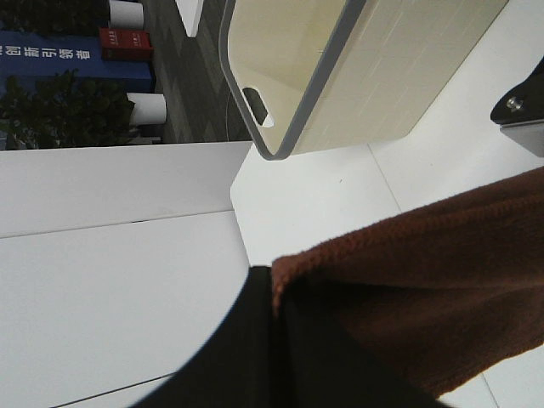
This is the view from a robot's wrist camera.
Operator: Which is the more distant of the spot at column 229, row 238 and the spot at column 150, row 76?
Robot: spot at column 150, row 76
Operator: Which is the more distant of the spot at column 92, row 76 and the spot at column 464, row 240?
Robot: spot at column 92, row 76
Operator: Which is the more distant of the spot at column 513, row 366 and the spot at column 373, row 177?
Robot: spot at column 373, row 177
